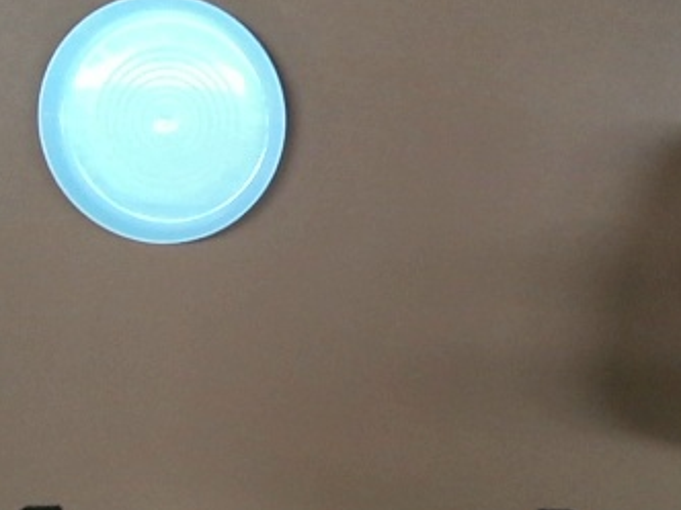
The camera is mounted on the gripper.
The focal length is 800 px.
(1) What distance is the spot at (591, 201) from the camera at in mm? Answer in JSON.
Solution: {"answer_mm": 620}
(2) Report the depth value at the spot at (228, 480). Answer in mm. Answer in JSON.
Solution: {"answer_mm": 652}
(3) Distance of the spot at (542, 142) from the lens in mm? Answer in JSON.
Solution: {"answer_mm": 614}
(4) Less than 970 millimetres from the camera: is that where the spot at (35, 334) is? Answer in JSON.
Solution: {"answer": true}
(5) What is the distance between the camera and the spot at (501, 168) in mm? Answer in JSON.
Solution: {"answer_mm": 617}
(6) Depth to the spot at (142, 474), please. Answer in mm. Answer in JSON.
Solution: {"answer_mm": 651}
